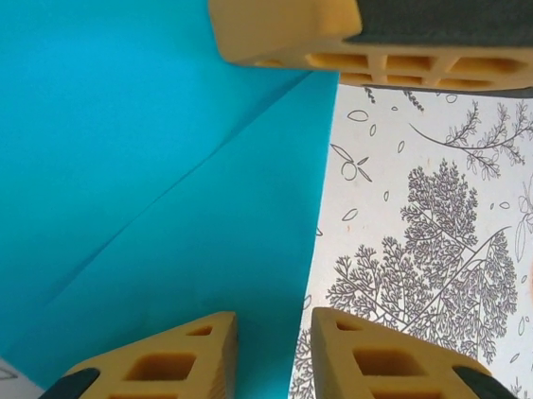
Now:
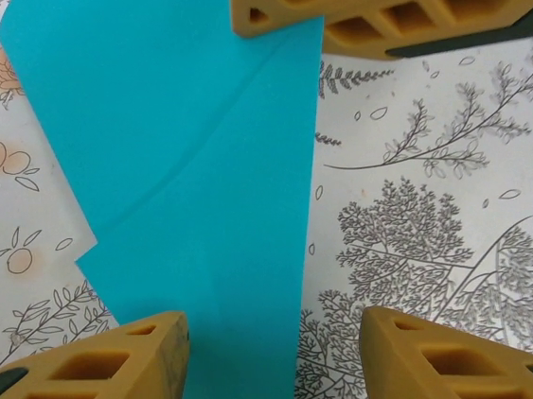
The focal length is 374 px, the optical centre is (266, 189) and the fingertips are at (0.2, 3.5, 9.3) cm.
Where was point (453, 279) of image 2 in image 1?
[463, 257]
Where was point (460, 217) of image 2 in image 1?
[477, 210]
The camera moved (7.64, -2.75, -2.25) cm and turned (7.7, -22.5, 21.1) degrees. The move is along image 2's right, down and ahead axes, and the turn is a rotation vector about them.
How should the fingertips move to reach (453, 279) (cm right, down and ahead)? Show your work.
In image 1: (463, 257)
Lens distortion: small
Without the rotation = (463, 257) rotated by (-7.7, 22.5, -21.1) degrees = (754, 204)
Disparity in x = 754 − 453 = 301 px
Pixels from centre = 754 − 266 = 488 px
Depth = (focal length × move right − pixels from centre × move ahead) / disparity = (374 × 7.64 − 488 × (-2.25)) / 301 = (2857.36 − (-1098)) / 301 = 3955.36 / 301 = 13.1 cm
Right of the camera = (x − centre x) × depth / focal length = (453 − 266) × 13.1 / 374 = 6.5 cm
Down from the camera = (y − centre y) × depth / focal length = (279 − 189) × 13.1 / 374 = 3.2 cm
From the fingertips = (right, down, depth) − fingertips = (6.5, 3.2, 13.1) − (0.2, 3.5, 9.3) = (6.3, -0.3, 3.8) cm
Would the fingertips close on that exact spot? no
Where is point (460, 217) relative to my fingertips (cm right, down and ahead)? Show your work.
In image 1: (477, 210)
Lens distortion: small
Without the rotation = (477, 210) rotated by (-7.7, 22.5, -21.1) degrees = (741, 135)
Disparity in x = 741 − 460 = 281 px
Pixels from centre = 741 − 266 = 475 px
Depth = (focal length × move right − pixels from centre × move ahead) / disparity = (374 × 7.64 − 475 × (-2.25)) / 281 = (2857.36 − (-1068.75)) / 281 = 3926.11 / 281 = 14.0 cm
Right of the camera = (x − centre x) × depth / focal length = (460 − 266) × 14.0 / 374 = 7.3 cm
Down from the camera = (y − centre y) × depth / focal length = (217 − 189) × 14.0 / 374 = 1.0 cm
From the fingertips = (right, down, depth) − fingertips = (7.3, 1.0, 14.0) − (0.2, 3.5, 9.3) = (7.1, -2.5, 4.7) cm
Would the fingertips close on that exact spot? no
